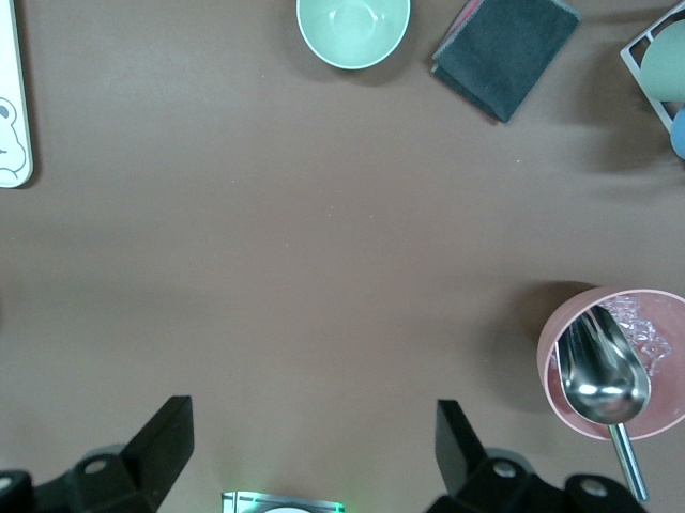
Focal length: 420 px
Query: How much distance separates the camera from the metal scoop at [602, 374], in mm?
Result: 512 mm.
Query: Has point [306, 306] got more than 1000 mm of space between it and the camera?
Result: No.
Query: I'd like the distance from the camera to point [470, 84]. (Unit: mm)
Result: 477 mm.
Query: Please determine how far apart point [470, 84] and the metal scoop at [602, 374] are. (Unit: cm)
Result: 39.0 cm.
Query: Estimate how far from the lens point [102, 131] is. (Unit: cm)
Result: 52.5 cm.
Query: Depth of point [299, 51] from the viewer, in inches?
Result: 19.5 in.
